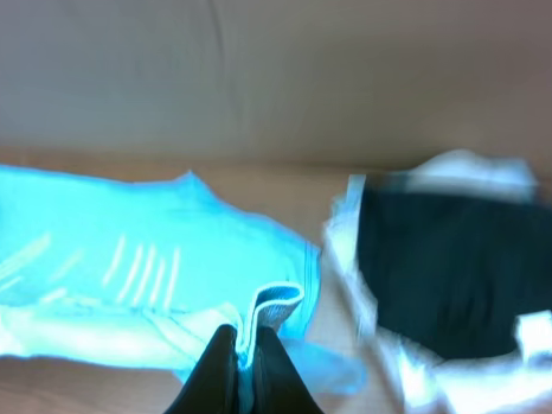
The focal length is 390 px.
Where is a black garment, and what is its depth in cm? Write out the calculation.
Location: (473, 261)
Edge pixels: (486, 356), (498, 202)
Apparent size = √((498 − 486)² + (356 − 202)²) = 154 px
Physical size ≈ 15.2 cm
Distance = focal length × physical size / apparent size = 390 × 15.2 / 154 = 38.5 cm
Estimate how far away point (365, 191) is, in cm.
46.0
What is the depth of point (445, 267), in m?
0.368
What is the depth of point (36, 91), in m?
0.516
